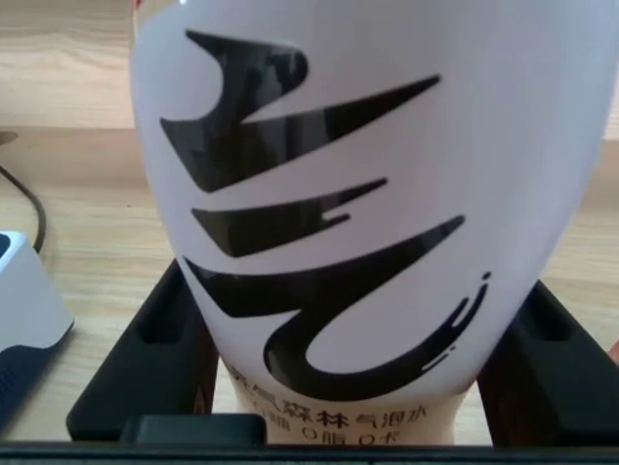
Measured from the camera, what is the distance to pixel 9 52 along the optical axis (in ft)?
1.503

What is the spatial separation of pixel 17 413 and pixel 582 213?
1.254ft

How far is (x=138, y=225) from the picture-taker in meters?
0.330

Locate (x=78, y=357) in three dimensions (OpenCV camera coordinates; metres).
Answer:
(-0.129, 0.070, 0.233)

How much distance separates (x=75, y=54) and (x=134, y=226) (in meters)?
0.250

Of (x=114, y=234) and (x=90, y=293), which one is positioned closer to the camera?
(x=90, y=293)

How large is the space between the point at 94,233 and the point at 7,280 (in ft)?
0.473

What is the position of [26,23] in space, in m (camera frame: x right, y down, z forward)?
(-0.297, -0.219, 0.438)

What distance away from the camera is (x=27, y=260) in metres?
0.200

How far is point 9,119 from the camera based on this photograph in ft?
1.660

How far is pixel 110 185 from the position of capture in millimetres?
384

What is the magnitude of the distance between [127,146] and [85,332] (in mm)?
257

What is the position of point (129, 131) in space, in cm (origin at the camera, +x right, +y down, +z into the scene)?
(-20.4, -11.5, 47.5)

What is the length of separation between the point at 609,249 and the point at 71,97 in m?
0.542

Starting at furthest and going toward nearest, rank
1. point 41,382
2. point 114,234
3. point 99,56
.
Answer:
point 99,56 > point 114,234 > point 41,382

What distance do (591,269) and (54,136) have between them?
0.536 m

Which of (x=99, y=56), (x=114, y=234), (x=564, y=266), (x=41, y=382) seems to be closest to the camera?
(x=41, y=382)

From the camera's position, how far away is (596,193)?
338mm

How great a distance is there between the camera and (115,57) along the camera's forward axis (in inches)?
17.58

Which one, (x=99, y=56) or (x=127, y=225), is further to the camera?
(x=99, y=56)

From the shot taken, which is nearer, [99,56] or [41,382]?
[41,382]

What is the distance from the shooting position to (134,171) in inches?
15.94

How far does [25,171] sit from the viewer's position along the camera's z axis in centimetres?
41.3
